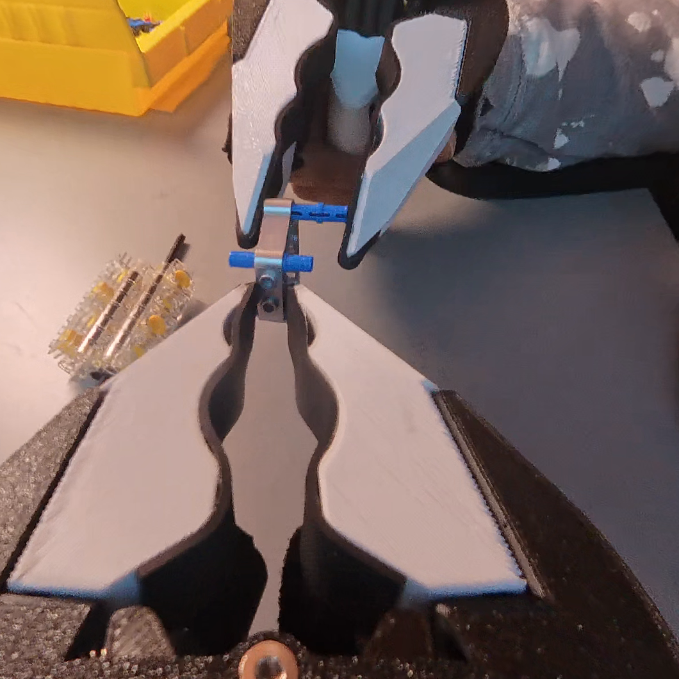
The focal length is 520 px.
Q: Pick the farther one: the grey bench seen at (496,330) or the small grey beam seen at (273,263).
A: grey bench
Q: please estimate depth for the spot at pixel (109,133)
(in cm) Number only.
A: 38.0
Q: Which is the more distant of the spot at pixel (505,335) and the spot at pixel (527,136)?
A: spot at pixel (527,136)
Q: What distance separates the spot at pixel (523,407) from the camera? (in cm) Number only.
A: 24.2
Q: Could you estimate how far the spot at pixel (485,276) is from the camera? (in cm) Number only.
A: 30.0
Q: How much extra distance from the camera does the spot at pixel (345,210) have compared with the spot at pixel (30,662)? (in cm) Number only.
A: 10.2
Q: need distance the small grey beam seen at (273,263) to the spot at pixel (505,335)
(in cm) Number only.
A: 16.0
